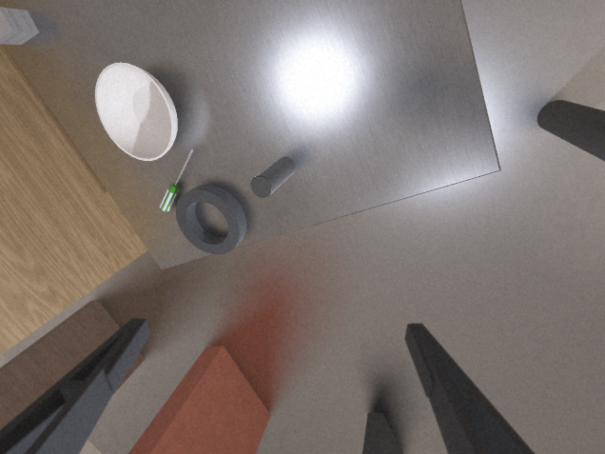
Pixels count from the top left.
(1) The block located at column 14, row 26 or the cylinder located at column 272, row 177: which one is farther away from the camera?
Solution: the block
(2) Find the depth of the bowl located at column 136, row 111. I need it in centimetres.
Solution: approximately 44.7 cm
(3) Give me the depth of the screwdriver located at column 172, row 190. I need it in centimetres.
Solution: approximately 48.0 cm
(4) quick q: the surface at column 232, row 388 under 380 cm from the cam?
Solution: yes
